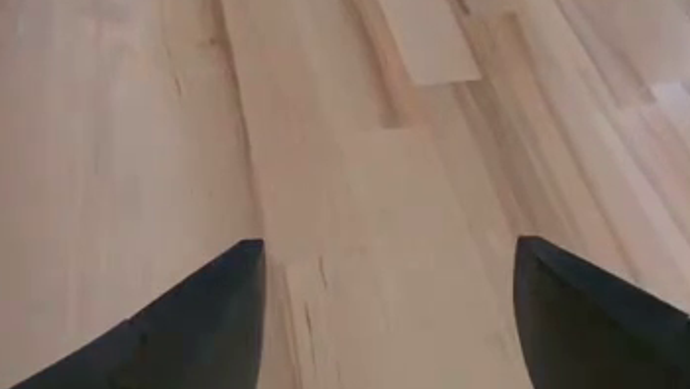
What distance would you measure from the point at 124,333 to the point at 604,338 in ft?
0.19

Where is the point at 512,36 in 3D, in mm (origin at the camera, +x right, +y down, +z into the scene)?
(99, -95, 377)

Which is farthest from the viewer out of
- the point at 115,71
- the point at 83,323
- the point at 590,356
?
the point at 115,71

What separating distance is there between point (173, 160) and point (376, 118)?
0.342 ft

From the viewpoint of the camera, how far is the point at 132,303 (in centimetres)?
26.4

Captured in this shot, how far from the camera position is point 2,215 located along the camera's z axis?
0.28m

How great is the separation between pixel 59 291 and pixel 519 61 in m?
0.27

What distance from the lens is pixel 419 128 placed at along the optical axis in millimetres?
331

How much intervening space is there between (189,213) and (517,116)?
17.9 centimetres

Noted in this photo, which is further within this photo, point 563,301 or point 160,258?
point 160,258

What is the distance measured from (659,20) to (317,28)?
219mm

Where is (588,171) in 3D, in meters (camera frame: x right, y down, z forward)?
(0.124, -0.012, 0.328)

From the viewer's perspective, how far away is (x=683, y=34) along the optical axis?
1.301ft

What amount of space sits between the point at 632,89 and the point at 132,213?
0.28 meters

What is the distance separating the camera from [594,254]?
0.30m

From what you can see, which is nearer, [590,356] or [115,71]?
[590,356]

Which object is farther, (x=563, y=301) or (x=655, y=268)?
(x=655, y=268)

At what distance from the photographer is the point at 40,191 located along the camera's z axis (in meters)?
0.29

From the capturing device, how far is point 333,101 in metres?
0.33

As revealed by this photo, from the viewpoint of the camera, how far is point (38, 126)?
1.002 feet

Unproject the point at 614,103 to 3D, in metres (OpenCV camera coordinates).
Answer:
(0.150, -0.051, 0.357)

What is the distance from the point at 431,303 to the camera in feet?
0.92

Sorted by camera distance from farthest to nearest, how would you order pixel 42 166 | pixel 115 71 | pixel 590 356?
pixel 115 71 → pixel 42 166 → pixel 590 356
